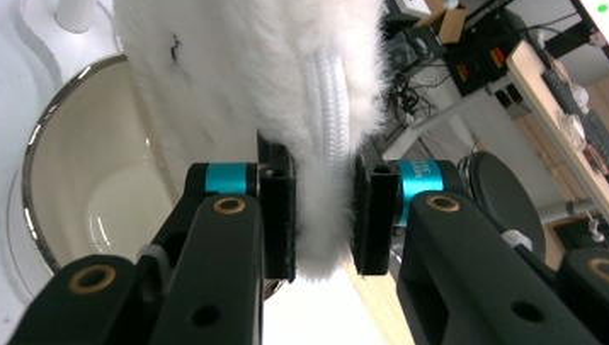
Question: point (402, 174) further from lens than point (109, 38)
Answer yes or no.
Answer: No

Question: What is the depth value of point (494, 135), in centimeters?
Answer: 154.3

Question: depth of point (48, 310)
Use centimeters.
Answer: 5.0

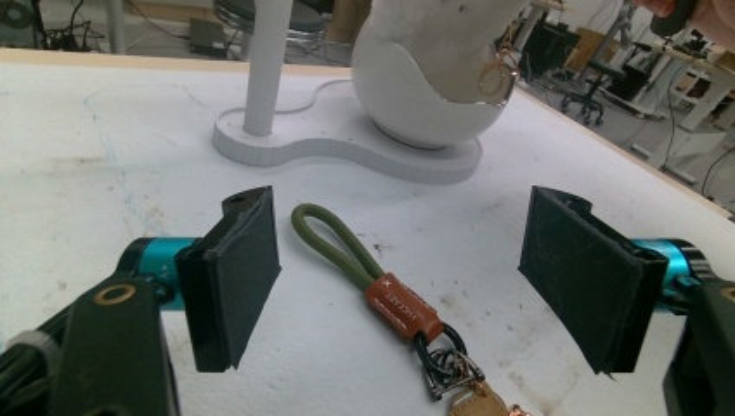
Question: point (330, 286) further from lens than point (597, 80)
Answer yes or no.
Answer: No

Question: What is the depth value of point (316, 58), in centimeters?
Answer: 232.2

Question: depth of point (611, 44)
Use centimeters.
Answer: 360.4

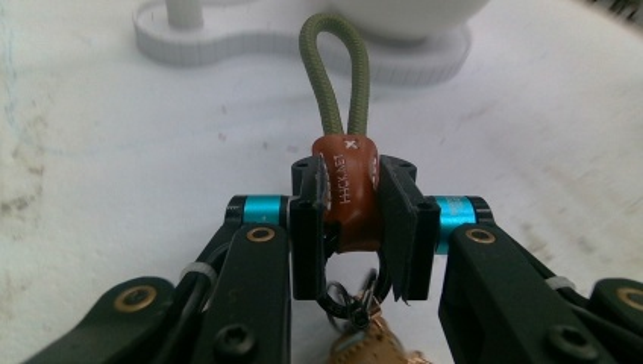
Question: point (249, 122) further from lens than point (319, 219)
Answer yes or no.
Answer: Yes

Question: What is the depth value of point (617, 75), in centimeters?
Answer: 32.9

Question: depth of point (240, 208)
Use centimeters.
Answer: 8.6

